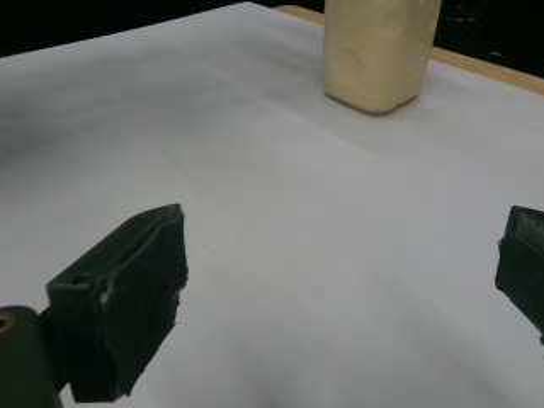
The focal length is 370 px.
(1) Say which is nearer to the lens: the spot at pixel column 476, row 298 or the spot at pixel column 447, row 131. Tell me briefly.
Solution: Looks like the spot at pixel column 476, row 298.
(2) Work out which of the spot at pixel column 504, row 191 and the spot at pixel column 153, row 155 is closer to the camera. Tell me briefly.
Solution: Should be the spot at pixel column 504, row 191.
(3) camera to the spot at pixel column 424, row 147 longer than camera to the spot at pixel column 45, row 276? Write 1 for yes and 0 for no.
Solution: 1
